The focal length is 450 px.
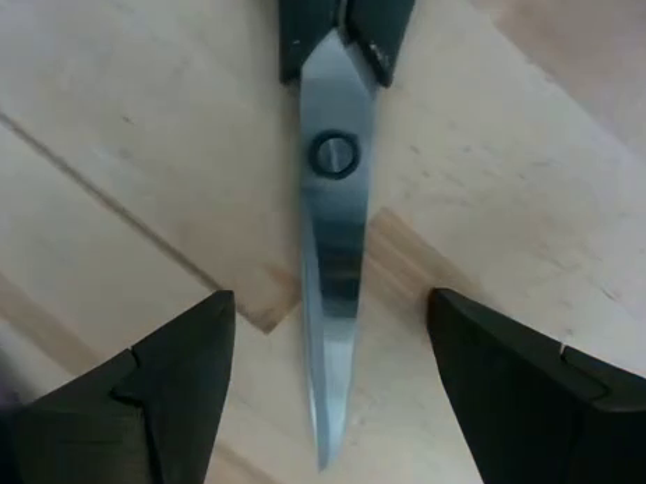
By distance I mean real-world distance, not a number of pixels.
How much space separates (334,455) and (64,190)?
9.6cm

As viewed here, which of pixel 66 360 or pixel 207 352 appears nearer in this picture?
pixel 207 352

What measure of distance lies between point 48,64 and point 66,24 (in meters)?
0.010

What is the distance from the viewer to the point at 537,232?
0.350 feet

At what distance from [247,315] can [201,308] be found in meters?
0.022

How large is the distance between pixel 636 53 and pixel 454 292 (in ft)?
0.208

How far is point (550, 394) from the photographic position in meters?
0.067

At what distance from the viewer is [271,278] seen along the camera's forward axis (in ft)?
0.362

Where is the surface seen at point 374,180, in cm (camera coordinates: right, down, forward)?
(1.2, -1.4, 10.5)

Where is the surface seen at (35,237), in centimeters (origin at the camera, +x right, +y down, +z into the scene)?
(-7.2, -0.1, 10.9)

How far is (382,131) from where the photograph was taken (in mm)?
102

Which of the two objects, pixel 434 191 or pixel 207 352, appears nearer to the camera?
pixel 207 352

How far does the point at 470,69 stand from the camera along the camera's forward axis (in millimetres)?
99

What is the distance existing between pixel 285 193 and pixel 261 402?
0.055 metres

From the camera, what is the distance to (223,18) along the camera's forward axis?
0.097 m

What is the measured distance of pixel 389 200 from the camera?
106 mm

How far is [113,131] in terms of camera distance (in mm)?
103

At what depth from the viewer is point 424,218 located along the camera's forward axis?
0.106 metres

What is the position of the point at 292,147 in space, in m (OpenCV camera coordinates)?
(-0.007, -0.022, 0.103)

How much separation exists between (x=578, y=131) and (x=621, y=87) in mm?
12

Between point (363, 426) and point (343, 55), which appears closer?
point (343, 55)
